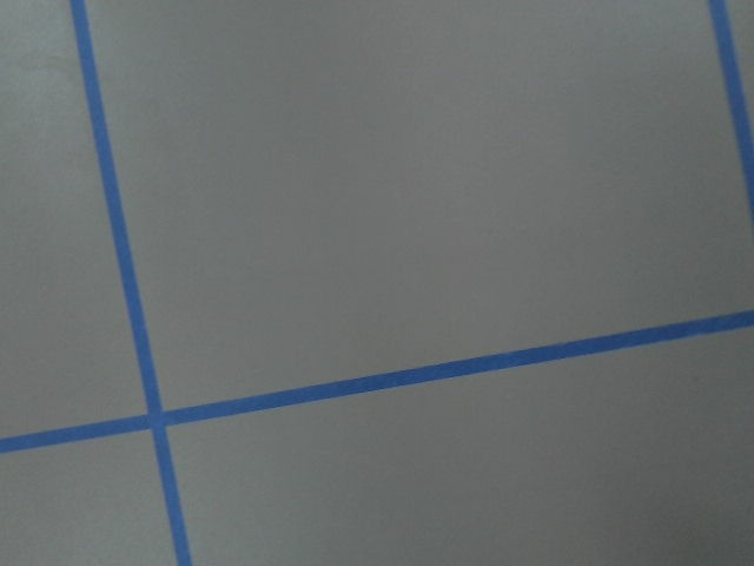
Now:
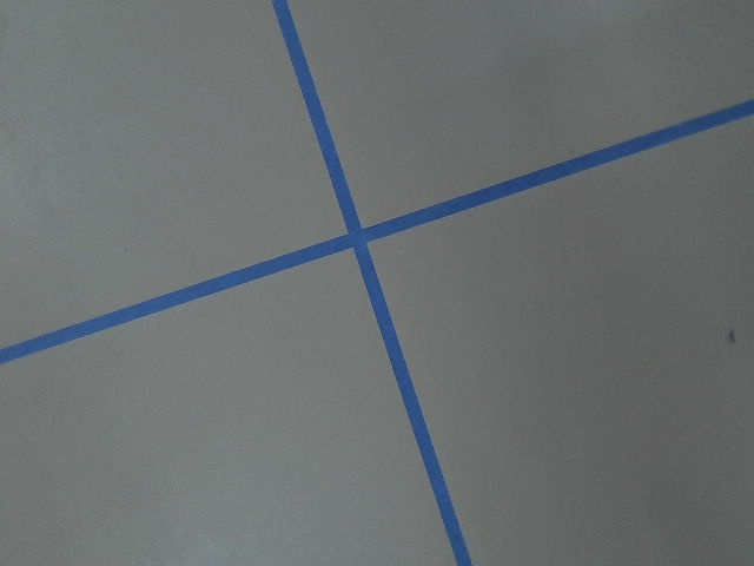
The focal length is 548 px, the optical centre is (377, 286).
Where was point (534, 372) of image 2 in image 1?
out of view
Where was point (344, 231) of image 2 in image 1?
[144, 411]
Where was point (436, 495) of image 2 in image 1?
out of view
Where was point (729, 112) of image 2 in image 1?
[564, 347]
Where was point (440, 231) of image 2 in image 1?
[243, 426]
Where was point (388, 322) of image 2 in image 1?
[178, 511]
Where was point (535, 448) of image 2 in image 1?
out of view
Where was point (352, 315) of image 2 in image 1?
[143, 497]
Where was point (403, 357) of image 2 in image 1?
[189, 549]
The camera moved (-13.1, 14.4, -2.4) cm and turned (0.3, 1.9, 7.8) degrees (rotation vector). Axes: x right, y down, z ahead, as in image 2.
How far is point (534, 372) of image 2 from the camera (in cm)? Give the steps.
Same point in image 1: out of view, so can't triangulate
Depth by eye ≈ 38.4 cm
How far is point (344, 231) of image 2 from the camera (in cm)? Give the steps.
Same point in image 1: (144, 411)
Lens distortion: small
With the camera's turn undone = (144, 411) rotated by (-0.3, -1.9, -7.8) degrees = (142, 448)
Shift in y = 448 - 231 = 217 px
Pixels from centre = 448 - 286 = 162 px
Depth = (focal length * move down - pixels from centre * move ahead) / shift = (548 * 14.4 - 162 * (-2.4)) / 217 = (7891.2 - (-388.8)) / 217 = 8280 / 217 = 38.2 cm
